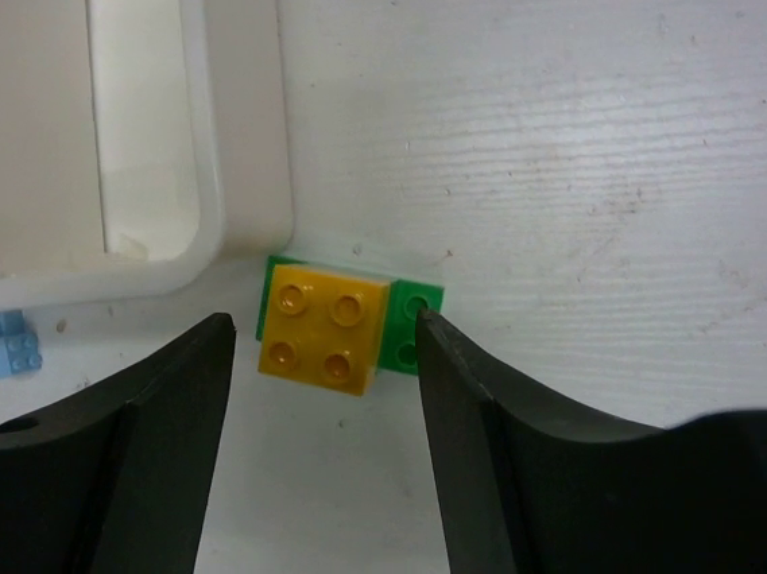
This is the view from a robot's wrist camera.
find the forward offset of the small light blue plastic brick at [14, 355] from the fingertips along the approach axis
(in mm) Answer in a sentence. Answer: Depth-wise, along the approach, the small light blue plastic brick at [14, 355] lies in front of the fingers by 24 millimeters.
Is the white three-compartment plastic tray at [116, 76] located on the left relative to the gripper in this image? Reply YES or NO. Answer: YES
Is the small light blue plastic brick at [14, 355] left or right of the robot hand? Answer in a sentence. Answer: Compared with the jaws, the small light blue plastic brick at [14, 355] is off to the left.
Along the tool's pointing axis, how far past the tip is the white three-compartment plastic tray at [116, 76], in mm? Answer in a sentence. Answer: Along where the gripper points, the separation between its tips and the white three-compartment plastic tray at [116, 76] is 109 millimeters.
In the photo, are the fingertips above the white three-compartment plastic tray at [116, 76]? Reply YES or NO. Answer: NO.
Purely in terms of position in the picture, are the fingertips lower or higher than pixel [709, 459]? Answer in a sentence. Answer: In the picture, the fingertips appear higher than pixel [709, 459].
